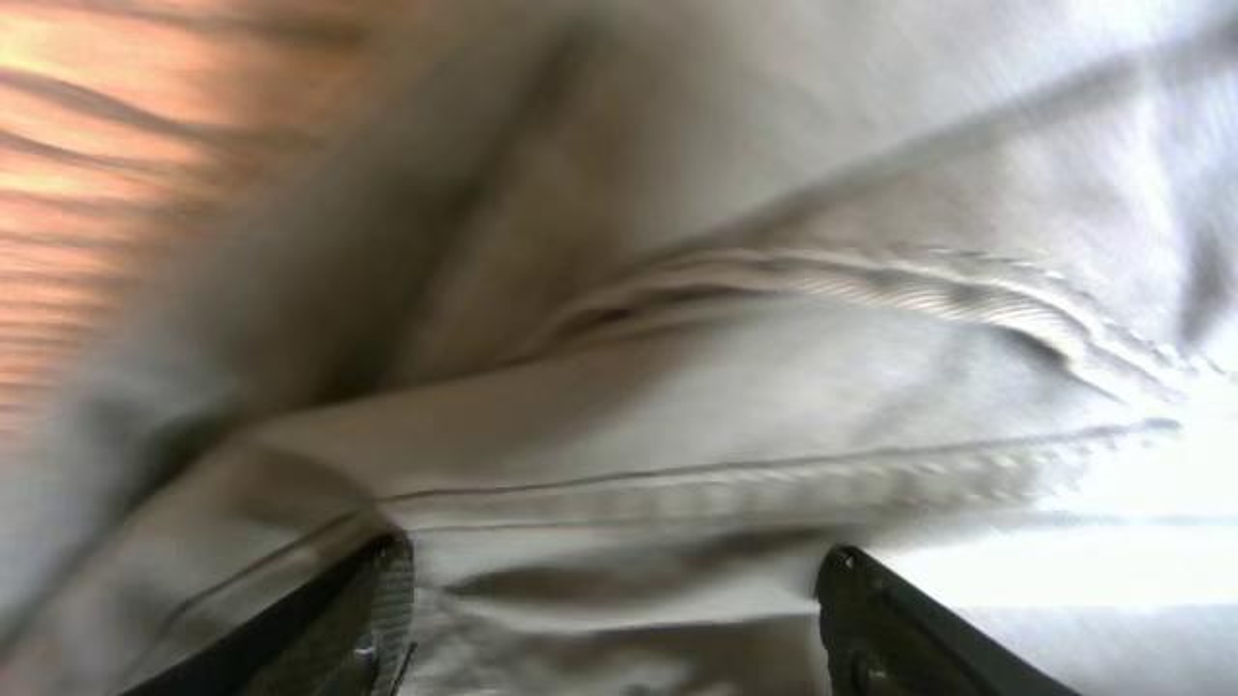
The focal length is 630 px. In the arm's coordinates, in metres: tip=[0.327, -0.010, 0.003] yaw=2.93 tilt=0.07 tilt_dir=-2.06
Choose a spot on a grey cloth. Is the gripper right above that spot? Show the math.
Grey cloth: at (819, 308)
Where the gripper would land: (614, 527)
Error right in the picture ≈ 0.031 m
Error up in the picture ≈ 0.038 m
Picture right, in the arm's axes = (cos(yaw), sin(yaw)) = (cos(2.93), sin(2.93)) = (-0.978, 0.210)
Picture up, in the arm's axes = (-sin(yaw), cos(yaw)) = (-0.210, -0.978)
Move = error right × picture right + error up × picture up = 0.031 × (-0.978, 0.210) + 0.038 × (-0.210, -0.978) = (-0.038, -0.031) m
New position = tip + move = (0.327, -0.010) + (-0.038, -0.031) = (0.289, -0.041) m
Length of the move = √((-0.038)² + (-0.031)²) = 0.049 m
Lined up (within 0.02 m)? 0.049 ≥ 0.02, so no
